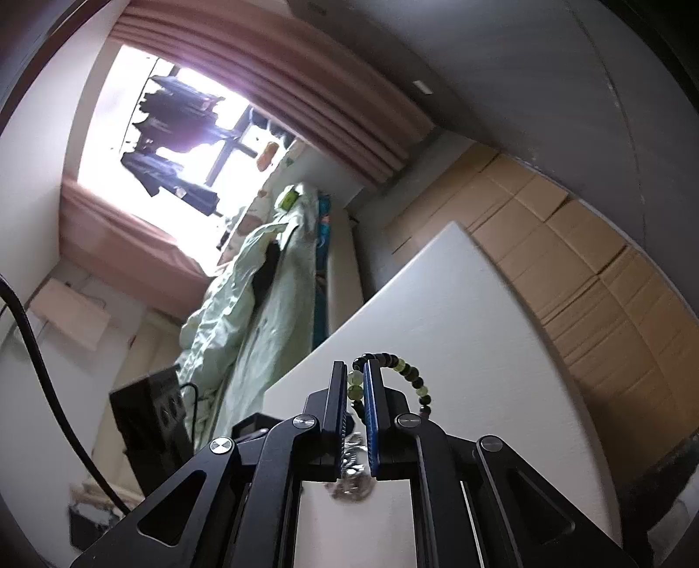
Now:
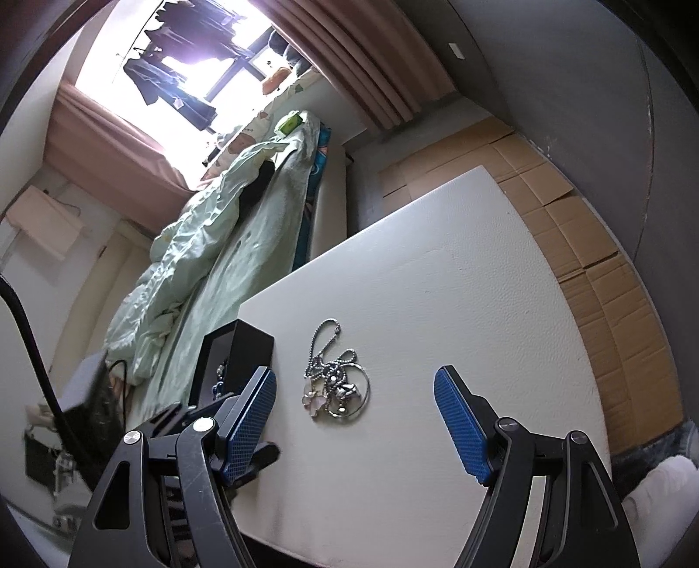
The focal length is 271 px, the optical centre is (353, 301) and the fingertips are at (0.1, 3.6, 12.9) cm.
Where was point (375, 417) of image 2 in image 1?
[381, 493]
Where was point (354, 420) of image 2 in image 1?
[365, 496]
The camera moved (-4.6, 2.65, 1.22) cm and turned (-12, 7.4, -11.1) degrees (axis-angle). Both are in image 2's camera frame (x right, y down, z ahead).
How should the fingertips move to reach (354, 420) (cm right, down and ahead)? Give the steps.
Same point in image 1: (365, 496)
Lens distortion: too large to triangulate
Depth by eye ≈ 20.7 cm
Right of the camera ≈ 0.1 cm
Down from the camera ≈ 9.8 cm
Offset = (right, down, depth) - fingertips = (0.1, 9.8, 20.7) - (0.1, 3.6, 12.9) = (0.0, 6.2, 7.8) cm
Between the fingers? no
